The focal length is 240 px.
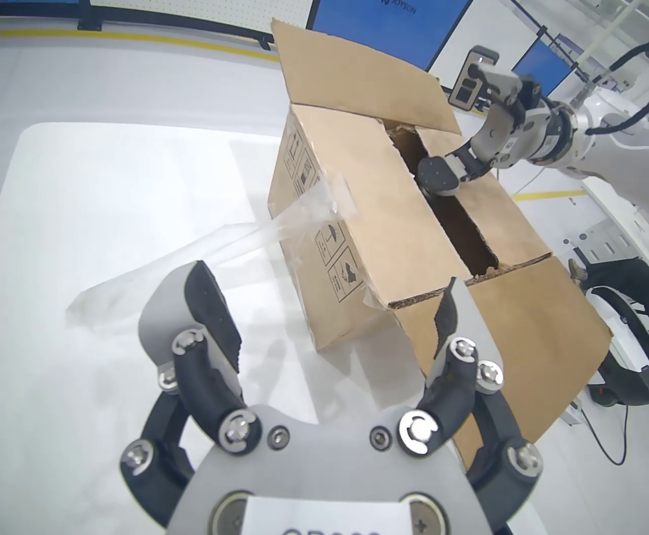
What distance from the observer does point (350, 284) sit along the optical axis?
0.205m

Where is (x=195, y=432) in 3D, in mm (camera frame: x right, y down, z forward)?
(-128, 159, 224)

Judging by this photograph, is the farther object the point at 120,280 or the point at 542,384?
the point at 120,280

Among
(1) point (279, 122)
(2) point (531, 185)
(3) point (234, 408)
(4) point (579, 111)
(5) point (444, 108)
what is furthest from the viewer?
(2) point (531, 185)

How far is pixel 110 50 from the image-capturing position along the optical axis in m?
1.242

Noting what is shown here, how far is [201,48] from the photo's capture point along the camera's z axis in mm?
1520

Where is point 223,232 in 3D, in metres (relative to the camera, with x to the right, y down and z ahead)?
(-0.095, -0.032, 0.216)

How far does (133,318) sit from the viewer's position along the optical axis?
25.1 cm

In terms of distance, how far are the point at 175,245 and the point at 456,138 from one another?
43.5 cm

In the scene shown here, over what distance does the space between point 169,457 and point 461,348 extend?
0.319 ft

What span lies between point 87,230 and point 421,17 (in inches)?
117.01

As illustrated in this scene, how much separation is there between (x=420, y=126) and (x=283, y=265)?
0.280 metres

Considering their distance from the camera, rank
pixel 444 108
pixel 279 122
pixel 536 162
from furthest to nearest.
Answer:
1. pixel 279 122
2. pixel 444 108
3. pixel 536 162

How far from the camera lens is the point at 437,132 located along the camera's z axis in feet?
1.157

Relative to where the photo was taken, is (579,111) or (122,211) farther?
(122,211)

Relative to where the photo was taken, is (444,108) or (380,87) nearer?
(380,87)

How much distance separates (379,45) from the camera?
2.091 meters

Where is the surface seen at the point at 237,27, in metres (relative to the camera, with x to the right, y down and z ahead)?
(-0.674, -1.762, 1.653)

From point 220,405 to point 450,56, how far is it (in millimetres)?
3526

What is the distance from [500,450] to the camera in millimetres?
62

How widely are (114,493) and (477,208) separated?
1.524ft

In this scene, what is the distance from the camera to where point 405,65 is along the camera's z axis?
362 millimetres

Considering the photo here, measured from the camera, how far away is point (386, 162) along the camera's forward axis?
0.856 feet
